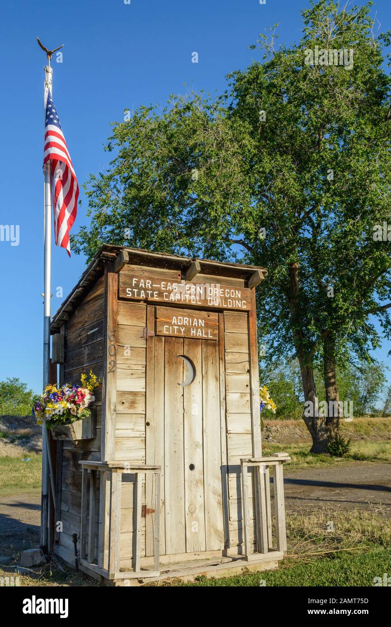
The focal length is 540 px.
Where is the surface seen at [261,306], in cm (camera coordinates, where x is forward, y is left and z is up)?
(2383, -292, 31)

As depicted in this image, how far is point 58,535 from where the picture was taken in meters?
8.23

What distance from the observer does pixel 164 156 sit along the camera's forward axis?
21.7 metres

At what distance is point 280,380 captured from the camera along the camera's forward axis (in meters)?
52.1

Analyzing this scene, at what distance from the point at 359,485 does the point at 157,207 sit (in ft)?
42.0

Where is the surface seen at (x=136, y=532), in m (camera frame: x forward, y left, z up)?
(6.20, 0.68, -2.52)

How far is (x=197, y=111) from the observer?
22.1 metres

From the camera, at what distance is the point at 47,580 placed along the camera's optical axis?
680 cm

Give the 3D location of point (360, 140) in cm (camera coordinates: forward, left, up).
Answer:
(2097, -640, 671)

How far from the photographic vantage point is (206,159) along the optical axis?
20.8 m

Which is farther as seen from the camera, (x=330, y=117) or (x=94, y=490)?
(x=330, y=117)

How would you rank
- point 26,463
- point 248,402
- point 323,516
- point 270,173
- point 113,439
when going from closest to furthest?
point 113,439
point 248,402
point 323,516
point 270,173
point 26,463

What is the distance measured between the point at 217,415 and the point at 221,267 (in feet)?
7.02

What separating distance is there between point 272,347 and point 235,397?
16.1 m

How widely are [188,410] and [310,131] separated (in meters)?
18.1

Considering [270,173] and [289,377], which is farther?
[289,377]

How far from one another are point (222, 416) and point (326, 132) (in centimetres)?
1807

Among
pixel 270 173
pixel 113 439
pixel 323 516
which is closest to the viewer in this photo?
pixel 113 439

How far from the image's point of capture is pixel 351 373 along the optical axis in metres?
58.7

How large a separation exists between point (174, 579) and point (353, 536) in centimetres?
340

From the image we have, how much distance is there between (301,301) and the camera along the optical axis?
71.8 feet

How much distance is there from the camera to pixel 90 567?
648 cm

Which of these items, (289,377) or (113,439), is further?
(289,377)
